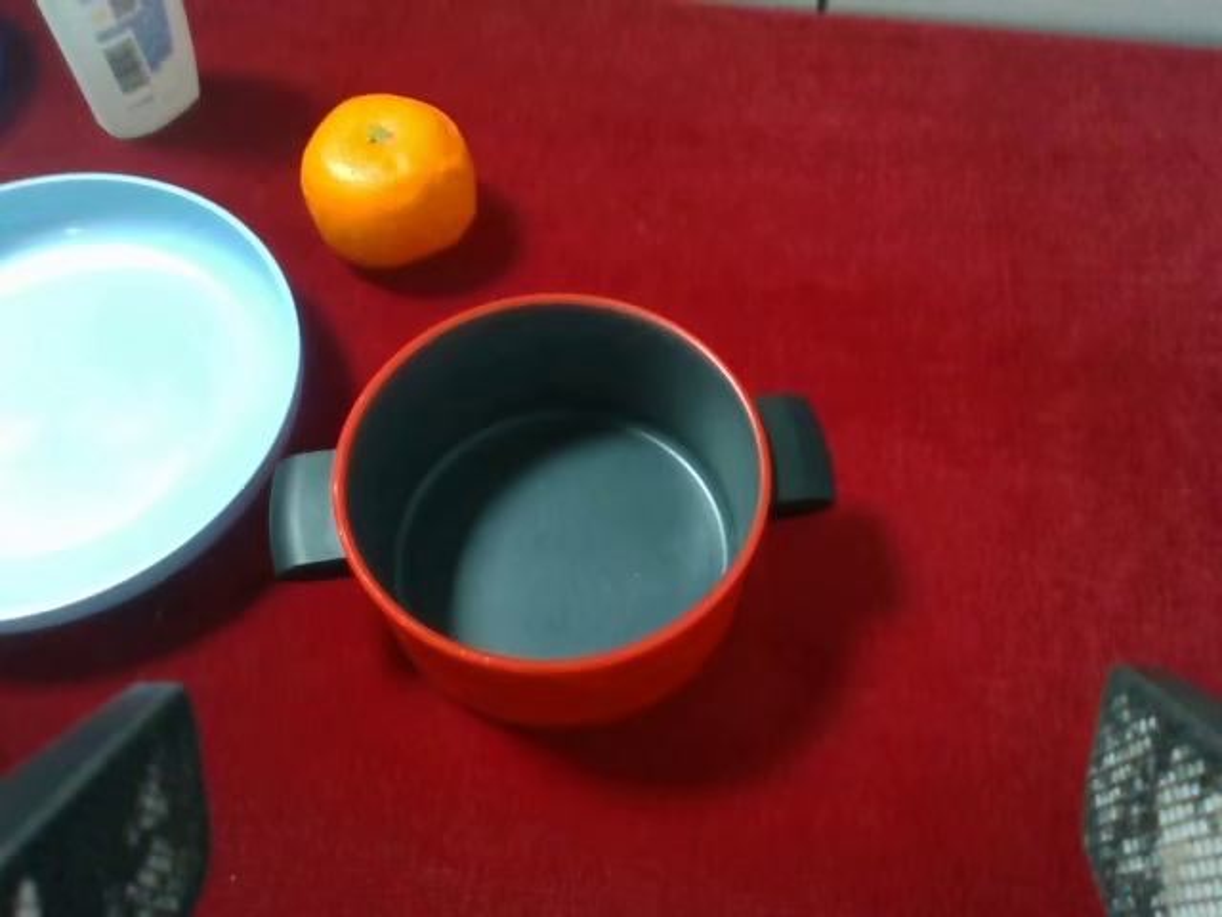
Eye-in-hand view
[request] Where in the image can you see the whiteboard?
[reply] Not found.
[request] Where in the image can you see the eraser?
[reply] No eraser in view.
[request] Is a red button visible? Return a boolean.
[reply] False
